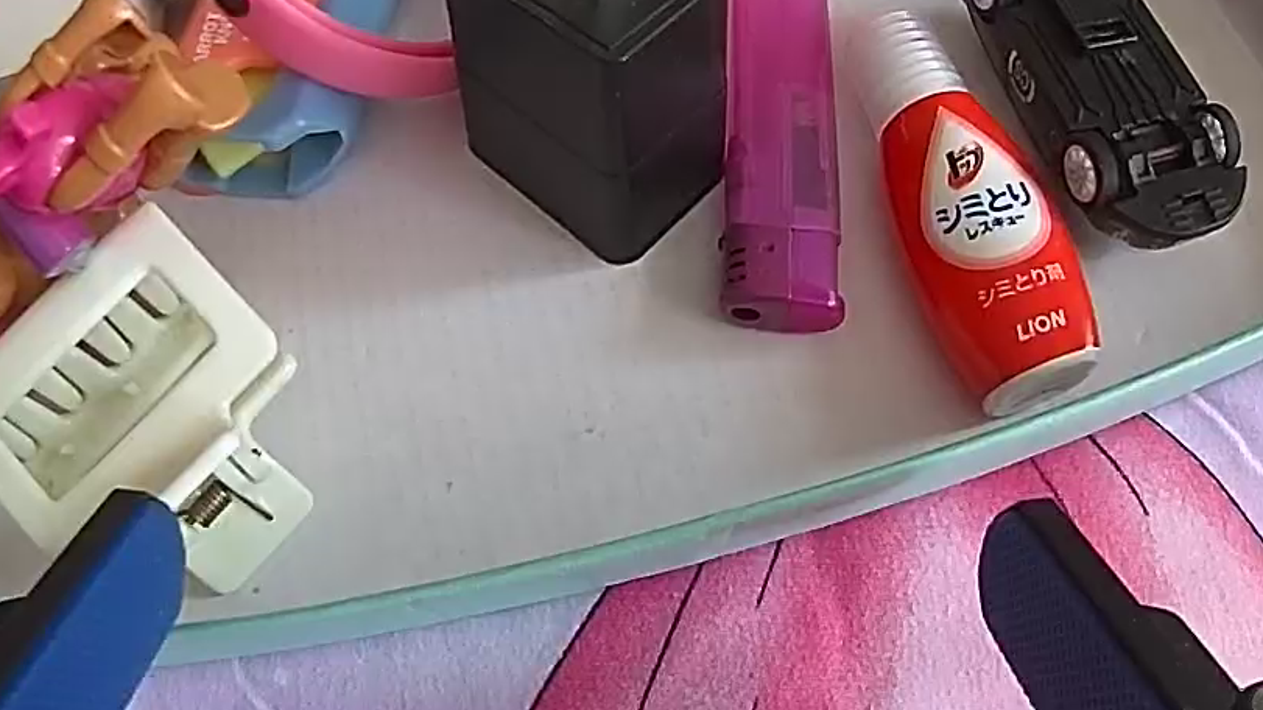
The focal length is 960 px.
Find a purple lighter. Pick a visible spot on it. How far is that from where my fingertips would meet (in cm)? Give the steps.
Where the fingertips would meet: pixel (581, 484), depth ≈ 12.9 cm
Purple lighter: pixel (782, 148), depth ≈ 16.1 cm
Ahead = object depth − fingertip depth = 16.1 − 12.9 = 3.2 cm
Right of the fingertips ≈ 3.5 cm
Down from the fingertips ≈ -4.9 cm
Straight-line distance = √(ahead² + right² + down²) = √(3.2² + 3.5² + (-4.9)²) = 6.8 cm
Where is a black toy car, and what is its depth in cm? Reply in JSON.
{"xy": [1101, 72], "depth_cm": 15.2}
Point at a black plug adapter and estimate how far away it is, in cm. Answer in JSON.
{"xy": [587, 72], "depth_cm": 12.9}
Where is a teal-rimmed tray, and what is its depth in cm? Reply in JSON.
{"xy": [712, 444], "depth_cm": 14.7}
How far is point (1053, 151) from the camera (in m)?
0.154
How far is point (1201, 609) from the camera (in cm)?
12.3
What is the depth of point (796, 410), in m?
0.149
